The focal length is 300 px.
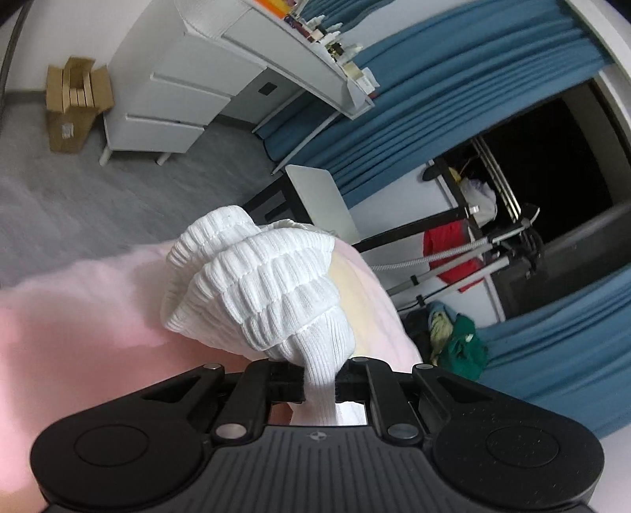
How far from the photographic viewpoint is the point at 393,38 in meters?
1.40

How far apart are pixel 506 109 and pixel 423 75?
0.54 metres

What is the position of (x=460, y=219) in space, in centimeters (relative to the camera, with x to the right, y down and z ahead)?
(48.4, -19.1, 89.8)

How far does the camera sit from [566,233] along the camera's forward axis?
4.581ft

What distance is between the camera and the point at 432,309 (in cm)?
154.6

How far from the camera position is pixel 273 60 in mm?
860

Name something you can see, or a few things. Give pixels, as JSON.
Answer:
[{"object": "ribbed cuffs", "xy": [268, 284]}, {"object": "cardboard box", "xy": [75, 107]}]

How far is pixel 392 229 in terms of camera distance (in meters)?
1.03

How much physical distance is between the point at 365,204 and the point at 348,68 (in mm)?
872

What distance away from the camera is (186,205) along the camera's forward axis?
3.908 ft

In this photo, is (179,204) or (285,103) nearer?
(179,204)

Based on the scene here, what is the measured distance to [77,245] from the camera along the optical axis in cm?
73.5

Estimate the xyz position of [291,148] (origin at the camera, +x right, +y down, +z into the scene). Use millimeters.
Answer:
(-170, -848, 1834)

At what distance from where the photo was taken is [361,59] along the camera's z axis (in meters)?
1.53

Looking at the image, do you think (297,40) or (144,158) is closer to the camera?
(297,40)

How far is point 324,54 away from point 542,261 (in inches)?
48.08

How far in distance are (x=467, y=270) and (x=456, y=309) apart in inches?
20.08

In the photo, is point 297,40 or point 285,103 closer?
point 297,40
